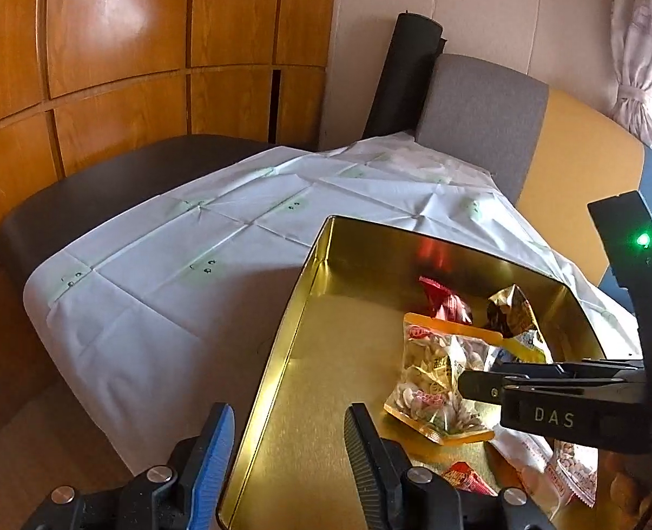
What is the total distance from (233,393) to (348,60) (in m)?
1.446

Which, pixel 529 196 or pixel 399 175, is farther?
pixel 529 196

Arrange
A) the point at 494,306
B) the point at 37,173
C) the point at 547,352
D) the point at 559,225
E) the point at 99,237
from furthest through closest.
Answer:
the point at 559,225
the point at 37,173
the point at 99,237
the point at 494,306
the point at 547,352

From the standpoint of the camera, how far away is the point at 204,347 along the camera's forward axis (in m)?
0.229

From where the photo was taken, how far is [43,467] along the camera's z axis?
1.573 feet

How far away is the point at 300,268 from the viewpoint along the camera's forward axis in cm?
32.4

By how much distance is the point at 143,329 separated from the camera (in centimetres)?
23.2

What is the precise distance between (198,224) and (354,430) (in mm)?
333

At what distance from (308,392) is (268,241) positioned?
0.628 ft

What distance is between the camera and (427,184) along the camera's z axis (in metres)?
0.537

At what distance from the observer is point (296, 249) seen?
35.0cm

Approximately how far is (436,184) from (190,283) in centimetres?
43.1

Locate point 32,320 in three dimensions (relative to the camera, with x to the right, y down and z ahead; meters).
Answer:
(-0.308, 0.044, 0.246)

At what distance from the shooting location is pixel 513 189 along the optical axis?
2.913 feet

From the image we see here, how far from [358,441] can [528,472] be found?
15.9 centimetres

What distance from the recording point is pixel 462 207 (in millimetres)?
495

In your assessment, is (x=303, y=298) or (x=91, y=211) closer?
(x=303, y=298)

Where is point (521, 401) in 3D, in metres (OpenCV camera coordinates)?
(0.086, 0.054, 0.117)

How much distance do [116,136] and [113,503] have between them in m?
0.789

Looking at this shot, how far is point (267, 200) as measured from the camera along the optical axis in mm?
438

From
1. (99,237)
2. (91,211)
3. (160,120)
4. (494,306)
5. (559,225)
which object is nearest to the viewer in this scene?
(494,306)

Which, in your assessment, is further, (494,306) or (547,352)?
(494,306)

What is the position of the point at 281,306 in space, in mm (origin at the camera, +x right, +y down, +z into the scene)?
(-37, 35, 278)
